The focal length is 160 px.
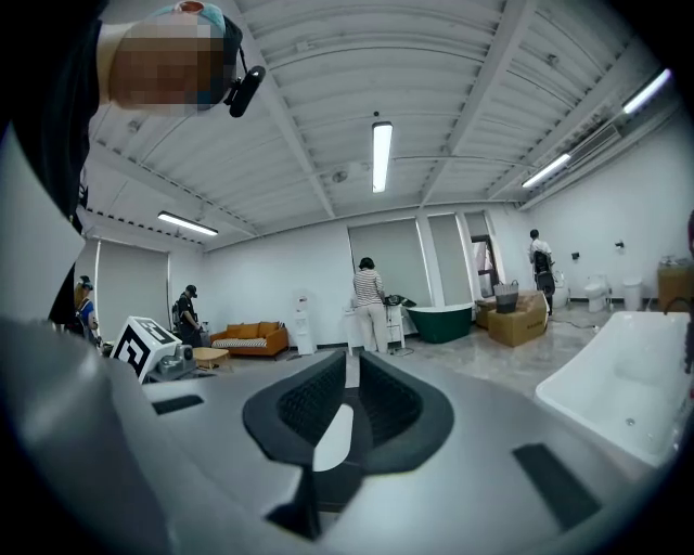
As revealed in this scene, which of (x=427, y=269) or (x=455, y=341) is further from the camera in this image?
(x=427, y=269)

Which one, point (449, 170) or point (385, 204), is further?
point (385, 204)

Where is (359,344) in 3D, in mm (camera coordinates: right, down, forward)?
(112, 1221, 2701)

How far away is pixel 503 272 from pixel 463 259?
109.6 cm

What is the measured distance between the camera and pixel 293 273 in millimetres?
3459

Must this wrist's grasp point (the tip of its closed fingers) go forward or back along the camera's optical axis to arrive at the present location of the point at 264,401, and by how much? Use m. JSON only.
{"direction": "back", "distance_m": 0.062}

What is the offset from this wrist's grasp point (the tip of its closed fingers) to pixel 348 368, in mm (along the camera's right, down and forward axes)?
(-59, 1358, 2141)

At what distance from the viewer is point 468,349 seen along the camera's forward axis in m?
1.99

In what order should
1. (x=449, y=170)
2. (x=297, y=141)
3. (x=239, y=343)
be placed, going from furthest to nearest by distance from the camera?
(x=239, y=343)
(x=449, y=170)
(x=297, y=141)

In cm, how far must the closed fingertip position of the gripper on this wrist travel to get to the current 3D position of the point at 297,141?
194.9

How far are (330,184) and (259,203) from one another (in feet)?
4.35

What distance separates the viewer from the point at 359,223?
11.410 ft

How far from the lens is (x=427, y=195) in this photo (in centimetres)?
277.2

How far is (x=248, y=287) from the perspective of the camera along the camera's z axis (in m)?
3.51

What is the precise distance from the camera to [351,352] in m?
2.71

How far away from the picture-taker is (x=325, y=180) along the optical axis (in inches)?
93.06

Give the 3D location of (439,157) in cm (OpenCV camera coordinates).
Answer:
(113.4, -152.2, 173.3)

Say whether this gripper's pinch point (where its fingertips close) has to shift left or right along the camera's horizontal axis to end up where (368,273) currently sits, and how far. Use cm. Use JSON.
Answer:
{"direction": "right", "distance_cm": 23.2}

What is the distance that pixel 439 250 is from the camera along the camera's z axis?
10.925ft

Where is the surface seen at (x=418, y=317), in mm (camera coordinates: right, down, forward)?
(1108, 740, 2636)

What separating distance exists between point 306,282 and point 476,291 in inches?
146.61

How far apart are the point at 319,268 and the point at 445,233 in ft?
9.51

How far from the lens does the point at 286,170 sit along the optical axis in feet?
6.46

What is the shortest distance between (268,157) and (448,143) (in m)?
2.36

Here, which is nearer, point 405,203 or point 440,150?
point 440,150

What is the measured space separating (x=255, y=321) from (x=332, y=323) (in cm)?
186.1

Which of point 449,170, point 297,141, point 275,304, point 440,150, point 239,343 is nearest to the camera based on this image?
point 297,141
